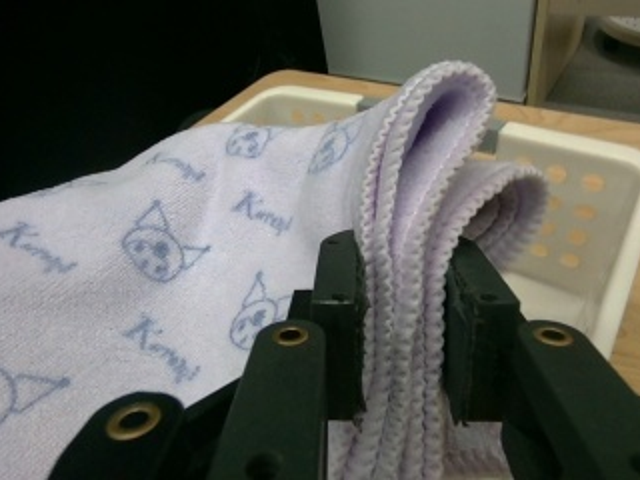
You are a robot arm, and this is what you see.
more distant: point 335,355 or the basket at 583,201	the basket at 583,201
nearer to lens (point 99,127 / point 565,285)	point 565,285
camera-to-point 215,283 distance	137 millimetres
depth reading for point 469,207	89 millimetres
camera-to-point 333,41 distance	1495 millimetres
